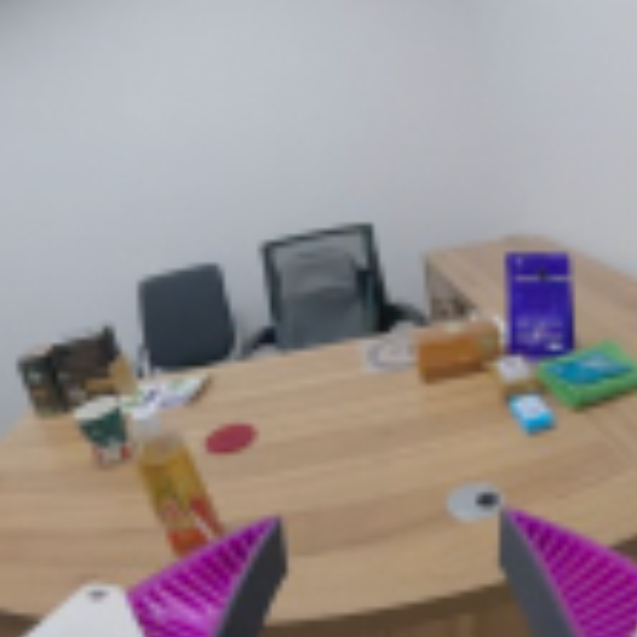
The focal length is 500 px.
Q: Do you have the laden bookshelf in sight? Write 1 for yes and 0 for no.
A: 0
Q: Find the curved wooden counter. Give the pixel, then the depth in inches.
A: (611, 461), 21.2 inches
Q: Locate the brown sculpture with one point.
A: I can't answer that: there isn't a brown sculpture in the photo.
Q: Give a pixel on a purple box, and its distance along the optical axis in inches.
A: (542, 301), 32.2 inches
